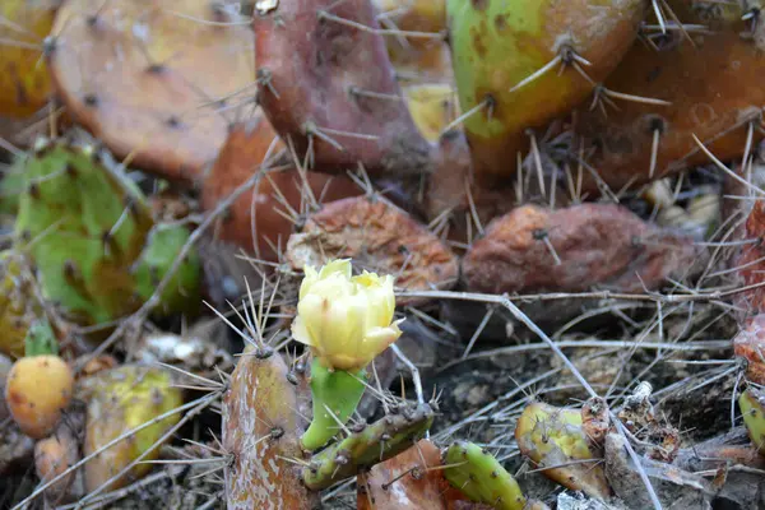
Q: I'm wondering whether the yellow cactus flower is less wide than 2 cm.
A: No.
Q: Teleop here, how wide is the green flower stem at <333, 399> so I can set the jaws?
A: 1.6 cm.
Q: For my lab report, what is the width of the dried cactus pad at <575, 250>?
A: 3.8 cm.
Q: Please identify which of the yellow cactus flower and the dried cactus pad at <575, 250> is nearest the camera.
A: The yellow cactus flower.
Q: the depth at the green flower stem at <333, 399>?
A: 43.7 cm.
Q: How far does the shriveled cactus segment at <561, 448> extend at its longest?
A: 4.5 cm.
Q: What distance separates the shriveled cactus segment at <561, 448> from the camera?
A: 47.0 cm.
